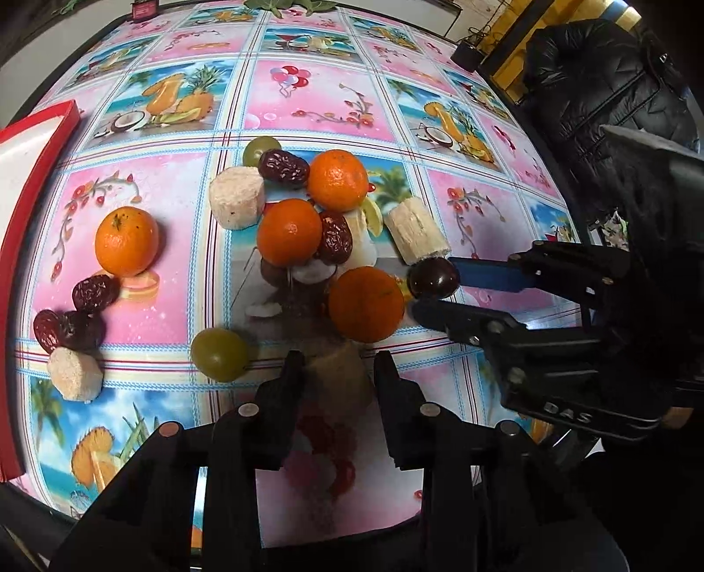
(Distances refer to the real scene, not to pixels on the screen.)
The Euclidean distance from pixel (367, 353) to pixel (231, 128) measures 179 millimeters.
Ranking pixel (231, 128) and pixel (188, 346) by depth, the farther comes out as pixel (231, 128).
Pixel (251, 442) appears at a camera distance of 69 millimeters.
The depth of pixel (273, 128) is 172 millimeters.
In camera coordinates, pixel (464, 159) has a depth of 227 millimeters.
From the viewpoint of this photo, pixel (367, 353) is 139 millimeters away.
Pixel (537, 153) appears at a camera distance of 319 millimeters.
